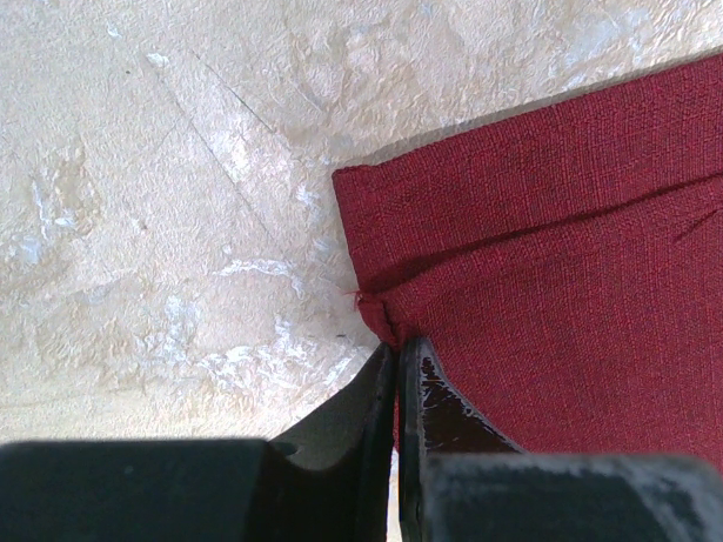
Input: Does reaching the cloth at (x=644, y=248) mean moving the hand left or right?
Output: Right, that's it.
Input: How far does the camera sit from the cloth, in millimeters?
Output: Maybe 145 mm.
